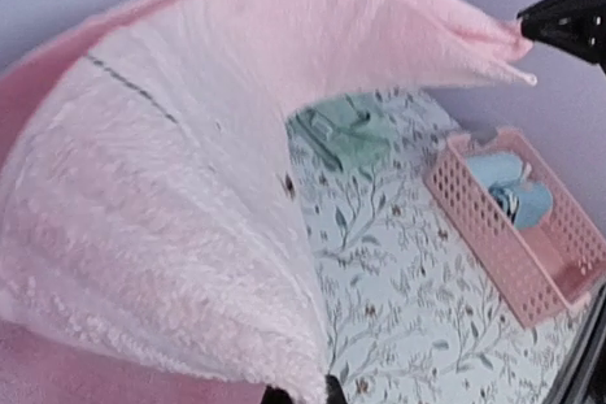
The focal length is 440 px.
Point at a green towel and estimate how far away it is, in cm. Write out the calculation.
Pixel: (348, 130)
Edge pixels: (316, 151), (380, 109)
Size in pixels = sqrt((380 - 316)**2 + (151 - 109)**2) = 77 px
Actual size ~ 10.9 cm
Distance from the camera = focal length * actual size / size in pixels = 440 * 10.9 / 77 = 62.3 cm
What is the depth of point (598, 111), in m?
0.64
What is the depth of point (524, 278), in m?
0.50
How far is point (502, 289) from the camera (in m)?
0.54
